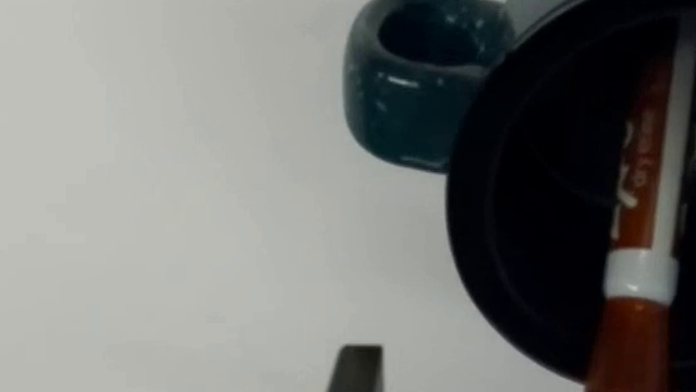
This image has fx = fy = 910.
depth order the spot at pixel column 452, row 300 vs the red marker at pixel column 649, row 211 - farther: The spot at pixel column 452, row 300
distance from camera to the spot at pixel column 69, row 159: 32.4 centimetres
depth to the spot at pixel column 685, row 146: 22.7 centimetres
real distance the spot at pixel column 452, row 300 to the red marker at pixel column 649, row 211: 11.4 centimetres
